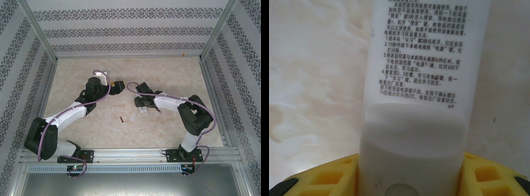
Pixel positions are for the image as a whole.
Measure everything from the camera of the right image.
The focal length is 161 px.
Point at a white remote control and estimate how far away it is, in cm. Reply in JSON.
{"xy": [420, 102], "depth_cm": 6.5}
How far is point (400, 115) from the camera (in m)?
0.066
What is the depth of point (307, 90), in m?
0.126
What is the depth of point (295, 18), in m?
0.130
